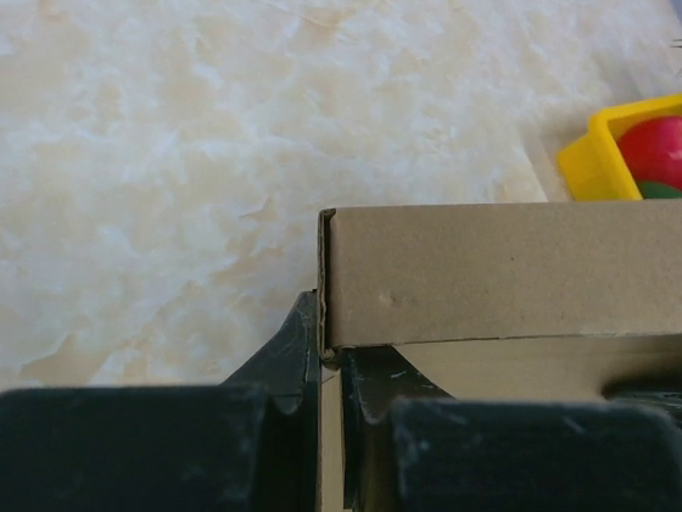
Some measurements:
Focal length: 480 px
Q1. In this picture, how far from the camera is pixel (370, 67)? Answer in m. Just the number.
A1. 0.396

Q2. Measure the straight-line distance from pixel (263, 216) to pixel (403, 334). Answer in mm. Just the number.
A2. 245

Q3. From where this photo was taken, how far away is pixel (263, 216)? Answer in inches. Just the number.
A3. 12.7

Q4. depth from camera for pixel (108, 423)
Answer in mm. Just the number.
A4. 33

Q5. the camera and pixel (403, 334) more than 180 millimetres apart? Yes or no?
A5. no

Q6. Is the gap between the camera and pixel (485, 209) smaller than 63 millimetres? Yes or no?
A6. no

